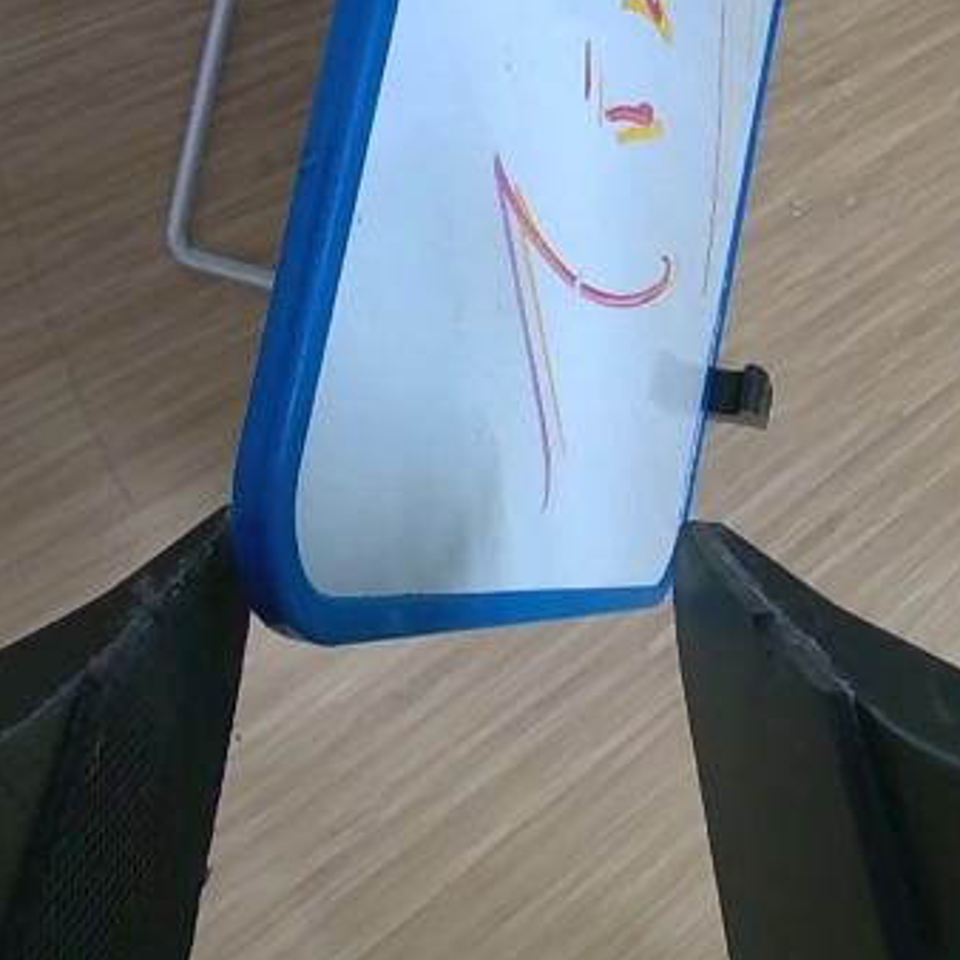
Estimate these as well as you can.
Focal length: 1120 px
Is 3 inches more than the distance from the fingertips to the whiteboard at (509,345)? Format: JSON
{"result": true}
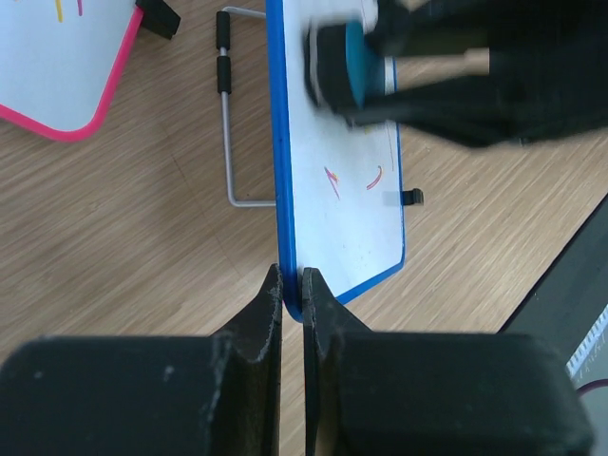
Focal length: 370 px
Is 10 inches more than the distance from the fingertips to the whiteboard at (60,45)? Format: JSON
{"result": true}
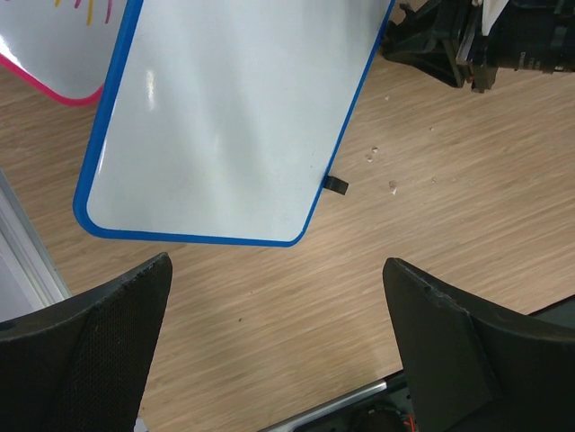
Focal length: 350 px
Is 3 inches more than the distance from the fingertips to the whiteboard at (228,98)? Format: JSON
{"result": false}
